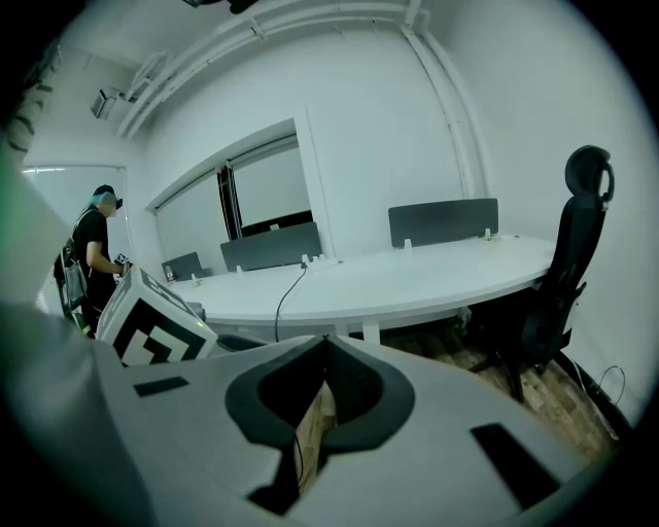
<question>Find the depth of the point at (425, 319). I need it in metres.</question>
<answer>1.104 meters</answer>
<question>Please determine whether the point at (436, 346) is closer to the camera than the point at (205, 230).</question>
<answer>Yes</answer>
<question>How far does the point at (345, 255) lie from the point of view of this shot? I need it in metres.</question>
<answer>1.037 meters</answer>
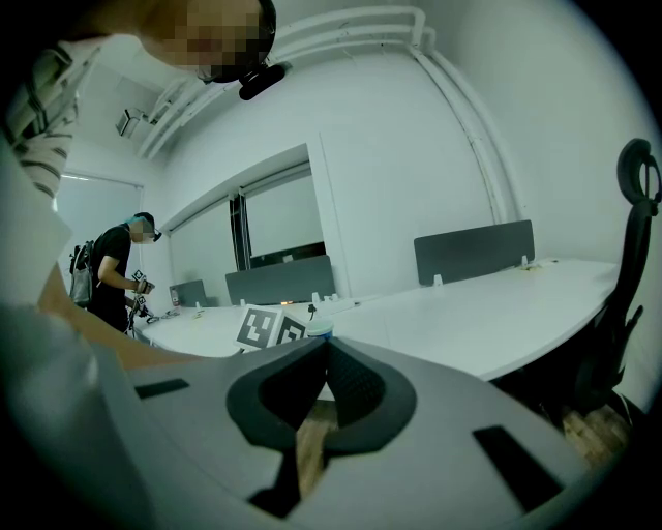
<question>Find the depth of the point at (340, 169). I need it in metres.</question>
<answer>0.858 meters</answer>
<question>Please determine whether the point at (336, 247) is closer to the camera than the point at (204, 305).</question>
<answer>Yes</answer>
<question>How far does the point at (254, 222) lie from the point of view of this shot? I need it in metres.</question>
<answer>1.218 meters</answer>
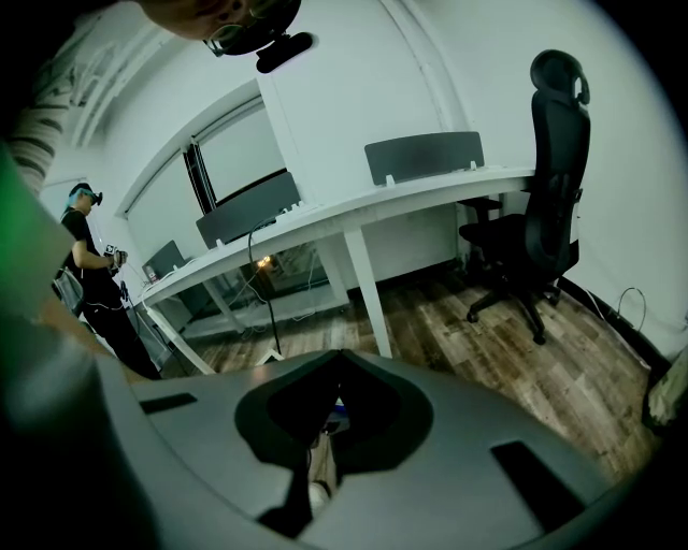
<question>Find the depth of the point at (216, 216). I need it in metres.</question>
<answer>0.888 meters</answer>
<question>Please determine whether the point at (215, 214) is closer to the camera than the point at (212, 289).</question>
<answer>Yes</answer>
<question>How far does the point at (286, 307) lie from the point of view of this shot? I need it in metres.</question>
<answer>1.381 meters</answer>
